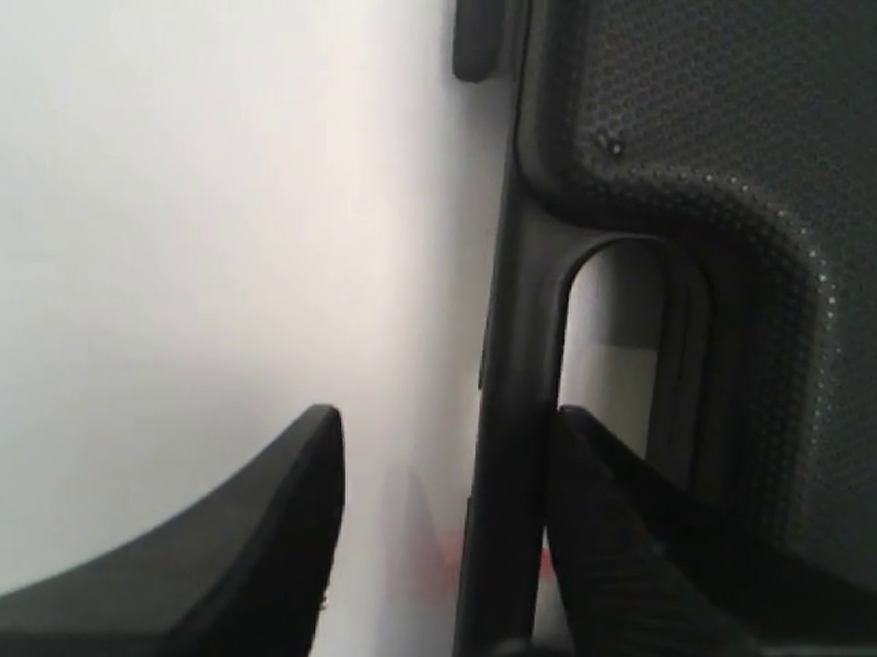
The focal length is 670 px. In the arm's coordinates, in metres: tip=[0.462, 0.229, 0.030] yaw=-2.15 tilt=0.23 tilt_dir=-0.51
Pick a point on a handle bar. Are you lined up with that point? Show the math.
Handle bar: at (520, 412)
Going straight down, the gripper lands at: (443, 419)
Offset right in the picture ≈ 0.012 m
Offset up in the picture ≈ 0.014 m
Picture right, in the arm's axes = (cos(yaw), sin(yaw)) = (cos(-2.15), sin(-2.15)) = (-0.547, -0.837)
Picture up, in the arm's axes = (-sin(yaw), cos(yaw)) = (0.837, -0.547)
Move = offset right × picture right + offset up × picture up = 0.012 × (-0.547, -0.837) + 0.014 × (0.837, -0.547) = (0.005, -0.018) m
New position = tip + move = (0.462, 0.229) + (0.005, -0.018) = (0.467, 0.211) m
Distance to move = √(0.005² + (-0.018)²) = 0.019 m
Lined up (within 0.02 m)? 0.019 < 0.02, so yes
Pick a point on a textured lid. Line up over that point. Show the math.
Textured lid: at (726, 152)
Going straight down, the gripper lands at: (443, 419)
Offset right in the picture ≈ 0.039 m
Offset up in the picture ≈ 0.058 m
Picture right, in the arm's axes = (cos(yaw), sin(yaw)) = (cos(-2.15), sin(-2.15)) = (-0.547, -0.837)
Picture up, in the arm's axes = (-sin(yaw), cos(yaw)) = (0.837, -0.547)
Move = offset right × picture right + offset up × picture up = 0.039 × (-0.547, -0.837) + 0.058 × (0.837, -0.547) = (0.027, -0.064) m
New position = tip + move = (0.462, 0.229) + (0.027, -0.064) = (0.489, 0.165) m
Distance to move = √(0.027² + (-0.064)²) = 0.069 m
Already lined up (within 0.02 m)? 0.069 ≥ 0.02, so no
